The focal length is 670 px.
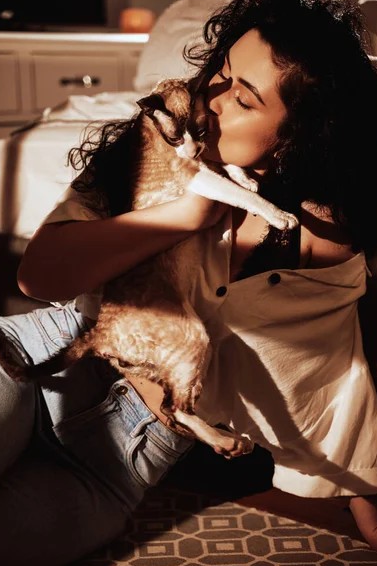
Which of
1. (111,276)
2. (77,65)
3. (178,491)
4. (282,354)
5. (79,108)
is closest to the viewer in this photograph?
(111,276)

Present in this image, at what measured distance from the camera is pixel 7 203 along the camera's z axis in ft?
6.00

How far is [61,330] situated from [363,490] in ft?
1.89

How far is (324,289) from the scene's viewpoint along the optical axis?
1.10 meters

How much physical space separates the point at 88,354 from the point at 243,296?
260 mm

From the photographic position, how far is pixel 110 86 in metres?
3.64

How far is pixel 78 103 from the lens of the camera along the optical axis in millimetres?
2044

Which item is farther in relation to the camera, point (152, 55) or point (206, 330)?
point (152, 55)

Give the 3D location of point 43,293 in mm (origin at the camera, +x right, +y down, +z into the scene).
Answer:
(-199, 14, 926)

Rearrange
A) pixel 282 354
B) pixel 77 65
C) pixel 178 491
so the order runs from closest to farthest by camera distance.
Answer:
1. pixel 282 354
2. pixel 178 491
3. pixel 77 65

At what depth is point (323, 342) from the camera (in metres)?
1.12

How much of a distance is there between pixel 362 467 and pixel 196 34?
4.88 ft

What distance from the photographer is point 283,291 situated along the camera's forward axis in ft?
3.49

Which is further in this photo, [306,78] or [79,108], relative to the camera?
[79,108]

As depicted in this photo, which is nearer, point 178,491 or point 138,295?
point 138,295

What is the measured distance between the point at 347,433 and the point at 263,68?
0.61 meters

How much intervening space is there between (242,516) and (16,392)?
546 mm

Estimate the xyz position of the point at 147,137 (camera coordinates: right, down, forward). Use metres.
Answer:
(-0.05, -0.19, 0.89)

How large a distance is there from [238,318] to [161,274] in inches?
7.8

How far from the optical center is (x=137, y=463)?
3.46 feet

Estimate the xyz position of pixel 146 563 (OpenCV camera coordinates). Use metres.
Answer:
(-0.07, 0.48, 1.15)

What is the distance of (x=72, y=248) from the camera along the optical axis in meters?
0.89

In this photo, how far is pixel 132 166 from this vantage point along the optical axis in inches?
36.0
